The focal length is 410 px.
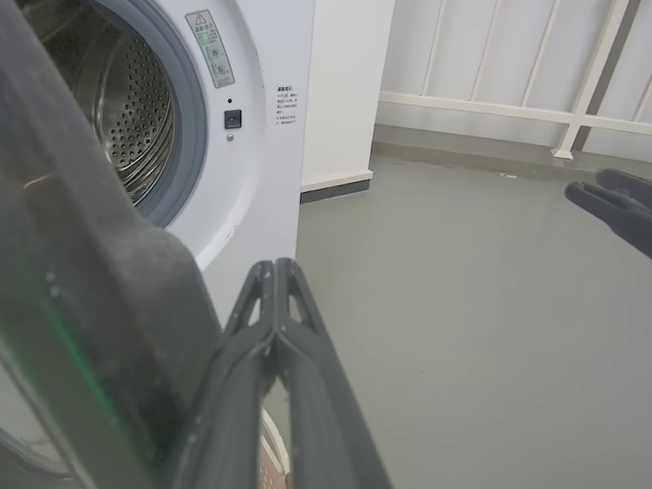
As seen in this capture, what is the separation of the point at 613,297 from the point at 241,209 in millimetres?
1025

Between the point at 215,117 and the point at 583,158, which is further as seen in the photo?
the point at 583,158

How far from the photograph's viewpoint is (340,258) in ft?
3.694

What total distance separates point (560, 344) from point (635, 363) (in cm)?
15.2

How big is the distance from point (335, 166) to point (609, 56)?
1.244 m

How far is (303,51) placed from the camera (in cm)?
47.9

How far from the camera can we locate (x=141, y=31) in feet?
1.274

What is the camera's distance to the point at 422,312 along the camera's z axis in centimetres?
97.4

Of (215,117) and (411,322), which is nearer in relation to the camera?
(215,117)

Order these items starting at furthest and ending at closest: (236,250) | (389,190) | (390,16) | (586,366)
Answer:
(389,190)
(390,16)
(586,366)
(236,250)

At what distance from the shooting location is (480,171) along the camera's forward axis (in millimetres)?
1770

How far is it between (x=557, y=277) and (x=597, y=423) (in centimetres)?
47.0

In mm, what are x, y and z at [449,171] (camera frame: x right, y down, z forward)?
(506, -304, 1740)

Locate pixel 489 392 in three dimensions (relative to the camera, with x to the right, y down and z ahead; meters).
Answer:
(0.308, 0.282, 0.798)

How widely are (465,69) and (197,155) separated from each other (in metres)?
1.703

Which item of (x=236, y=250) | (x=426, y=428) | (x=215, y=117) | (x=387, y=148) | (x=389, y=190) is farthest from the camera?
(x=387, y=148)

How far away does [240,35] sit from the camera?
44.0 centimetres

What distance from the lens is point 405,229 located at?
4.252ft

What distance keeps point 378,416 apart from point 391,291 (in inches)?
14.30

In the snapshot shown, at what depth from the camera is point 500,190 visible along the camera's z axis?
5.296ft

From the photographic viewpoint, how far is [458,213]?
1416 millimetres

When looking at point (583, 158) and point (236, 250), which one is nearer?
point (236, 250)

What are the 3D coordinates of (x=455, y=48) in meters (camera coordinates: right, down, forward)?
(0.555, -0.851, 1.808)
